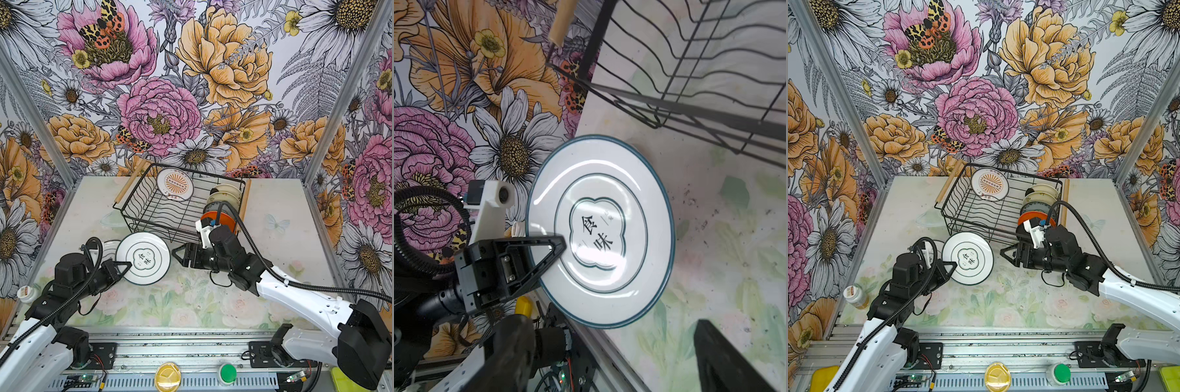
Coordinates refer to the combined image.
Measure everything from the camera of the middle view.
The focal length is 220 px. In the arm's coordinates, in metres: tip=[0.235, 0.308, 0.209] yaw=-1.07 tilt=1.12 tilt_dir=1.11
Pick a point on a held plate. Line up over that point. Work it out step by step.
Held plate: pixel (605, 203)
Where the gripper would land: (766, 310)
Error right in the image ≈ -0.087 m
Error up in the image ≈ 0.098 m
Image right, in the arm's axes = (cos(yaw), sin(yaw)) = (cos(-1.07), sin(-1.07)) = (0.480, -0.877)
Image up, in the arm's axes = (-sin(yaw), cos(yaw)) = (0.877, 0.480)
Move = error right × image right + error up × image up = -0.087 × (0.480, -0.877) + 0.098 × (0.877, 0.480) = (0.044, 0.123) m
New position = tip + move = (0.235, 0.308) + (0.044, 0.123) = (0.279, 0.431) m
Distance to move = √(0.044² + 0.123²) = 0.131 m
Already lined up (within 0.02 m)? 0.131 ≥ 0.02, so no
